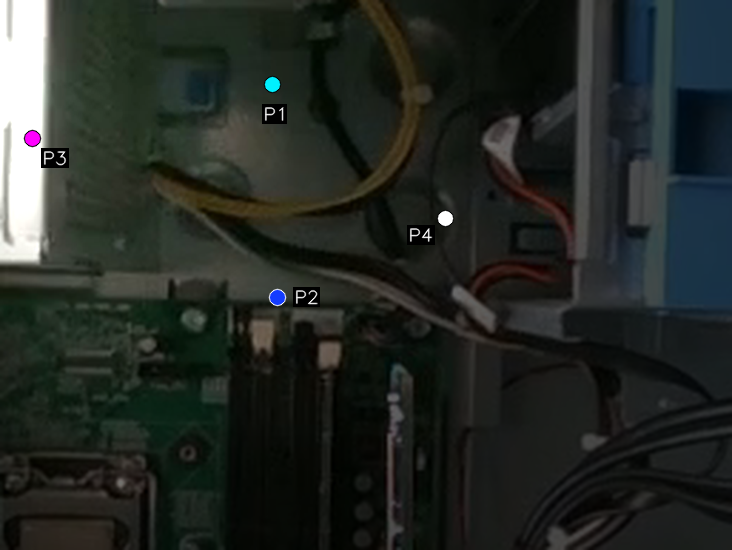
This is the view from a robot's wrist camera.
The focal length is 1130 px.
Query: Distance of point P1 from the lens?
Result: 0.376 metres
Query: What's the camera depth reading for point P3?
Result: 0.222 metres
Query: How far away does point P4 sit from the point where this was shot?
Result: 0.378 metres
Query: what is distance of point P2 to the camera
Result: 0.370 metres
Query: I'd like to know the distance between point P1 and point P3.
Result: 0.161 metres
